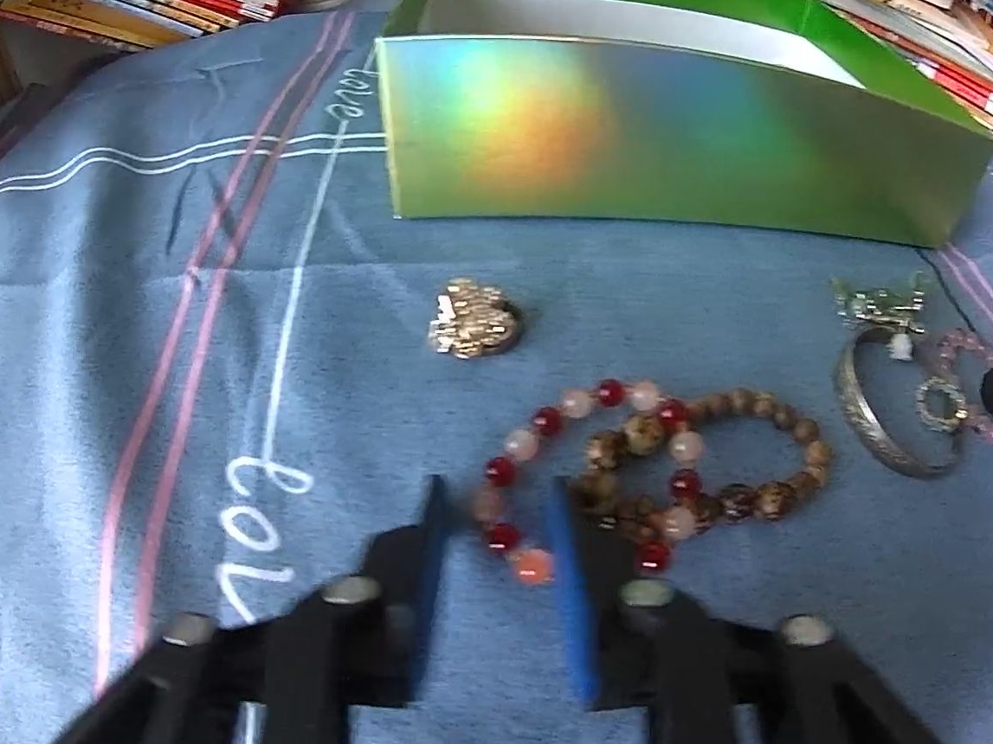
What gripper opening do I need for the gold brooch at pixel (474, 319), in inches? About 1.0 inches, judging by the image.
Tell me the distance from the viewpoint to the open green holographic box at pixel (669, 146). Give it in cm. Maybe 16.8 centimetres.
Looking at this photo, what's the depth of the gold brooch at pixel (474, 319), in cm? Roughly 14.9 centimetres.
